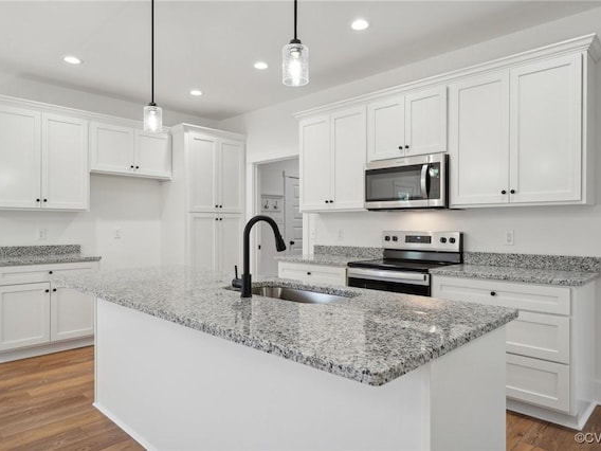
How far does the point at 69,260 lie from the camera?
13.0 feet

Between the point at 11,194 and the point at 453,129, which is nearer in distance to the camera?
the point at 453,129

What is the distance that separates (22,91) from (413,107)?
3.74 m

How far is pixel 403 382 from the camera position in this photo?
3.55ft

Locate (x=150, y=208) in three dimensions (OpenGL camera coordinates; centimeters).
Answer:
(-184, 21, -518)

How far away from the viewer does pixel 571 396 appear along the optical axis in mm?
2424

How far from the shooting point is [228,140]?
5266 mm

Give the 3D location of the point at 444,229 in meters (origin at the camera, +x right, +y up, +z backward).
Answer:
(1.21, -0.03, -3.53)

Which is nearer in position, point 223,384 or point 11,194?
point 223,384

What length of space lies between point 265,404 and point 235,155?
167 inches

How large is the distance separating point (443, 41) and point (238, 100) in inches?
95.2

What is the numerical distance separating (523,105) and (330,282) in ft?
6.51

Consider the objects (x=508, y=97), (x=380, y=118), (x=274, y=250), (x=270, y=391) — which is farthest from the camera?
(x=274, y=250)

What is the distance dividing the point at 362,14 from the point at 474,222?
5.85ft

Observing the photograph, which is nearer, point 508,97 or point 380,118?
point 508,97

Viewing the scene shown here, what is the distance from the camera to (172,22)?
9.93ft

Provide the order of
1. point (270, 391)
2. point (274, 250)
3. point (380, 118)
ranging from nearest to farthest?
point (270, 391), point (380, 118), point (274, 250)

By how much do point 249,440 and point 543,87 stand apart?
8.91ft

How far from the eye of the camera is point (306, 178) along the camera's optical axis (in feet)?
13.9

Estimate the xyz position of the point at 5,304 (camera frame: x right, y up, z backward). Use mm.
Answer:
(-2551, -683, -3660)

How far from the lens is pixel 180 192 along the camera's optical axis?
4.93m

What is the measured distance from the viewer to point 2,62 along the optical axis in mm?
3770

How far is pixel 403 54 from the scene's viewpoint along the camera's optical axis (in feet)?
11.8
